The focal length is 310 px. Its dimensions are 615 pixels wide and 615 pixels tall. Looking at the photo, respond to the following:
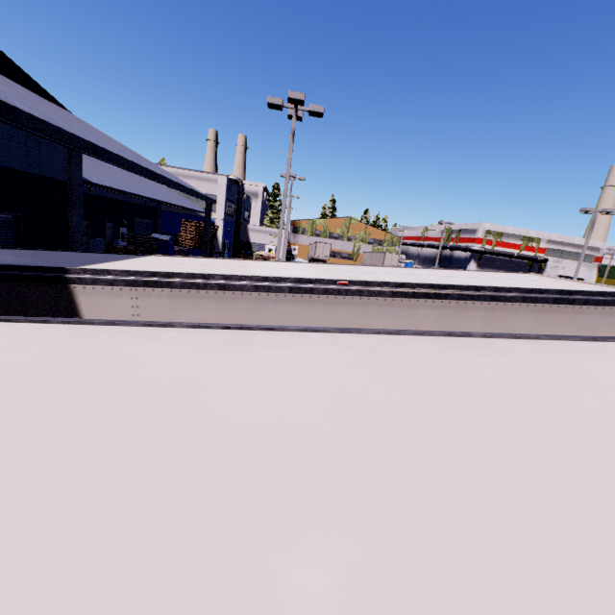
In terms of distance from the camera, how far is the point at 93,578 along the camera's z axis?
551mm

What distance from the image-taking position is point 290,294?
14.3 ft

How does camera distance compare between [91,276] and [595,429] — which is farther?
[91,276]

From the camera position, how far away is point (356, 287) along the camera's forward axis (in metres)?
4.37

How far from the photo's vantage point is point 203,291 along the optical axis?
4266 mm

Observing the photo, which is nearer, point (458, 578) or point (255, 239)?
point (458, 578)

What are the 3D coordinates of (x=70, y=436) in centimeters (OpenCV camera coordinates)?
(-70, 38, 91)

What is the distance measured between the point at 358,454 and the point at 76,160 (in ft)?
56.9

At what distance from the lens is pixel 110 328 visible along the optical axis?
1891 millimetres

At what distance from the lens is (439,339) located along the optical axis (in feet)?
6.59

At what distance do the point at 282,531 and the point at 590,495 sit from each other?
2.62ft

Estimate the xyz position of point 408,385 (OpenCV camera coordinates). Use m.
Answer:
(0.44, 0.34, 1.35)

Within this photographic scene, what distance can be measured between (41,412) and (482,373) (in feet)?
5.96

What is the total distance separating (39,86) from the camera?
11.2 metres

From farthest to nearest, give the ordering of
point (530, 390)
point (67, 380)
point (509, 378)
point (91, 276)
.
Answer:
point (91, 276) > point (509, 378) > point (530, 390) > point (67, 380)

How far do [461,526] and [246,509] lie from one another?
49cm

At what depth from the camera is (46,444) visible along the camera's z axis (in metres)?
0.88

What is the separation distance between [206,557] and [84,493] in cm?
36

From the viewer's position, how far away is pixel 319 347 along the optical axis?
1755 millimetres

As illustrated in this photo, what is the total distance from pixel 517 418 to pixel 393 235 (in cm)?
7065

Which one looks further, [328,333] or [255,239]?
[255,239]

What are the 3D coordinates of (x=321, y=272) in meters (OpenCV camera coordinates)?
(0.24, -0.60, 5.30)

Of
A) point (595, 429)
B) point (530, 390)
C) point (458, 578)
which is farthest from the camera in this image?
point (530, 390)
